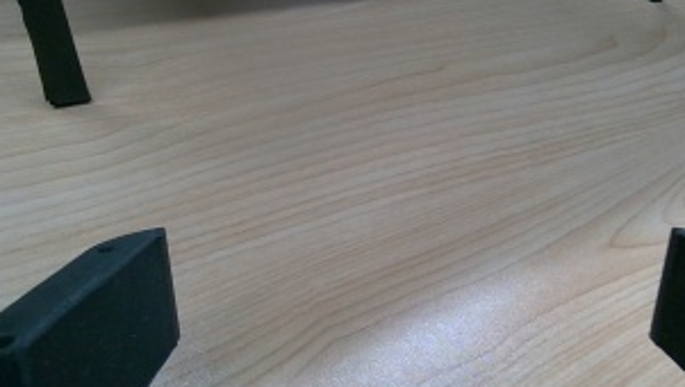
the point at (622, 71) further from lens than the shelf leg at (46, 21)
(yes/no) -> Yes.
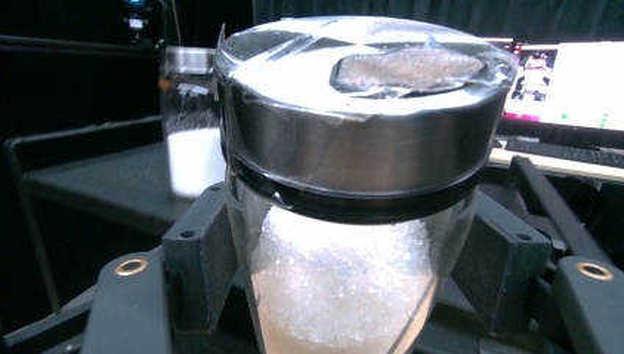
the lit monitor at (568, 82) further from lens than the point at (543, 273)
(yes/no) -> Yes.
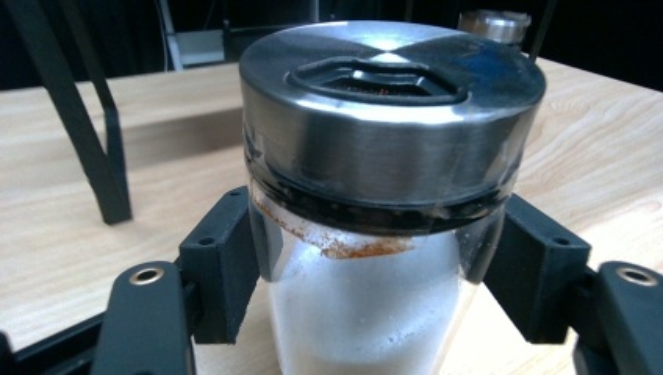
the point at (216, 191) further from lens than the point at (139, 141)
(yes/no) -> No.
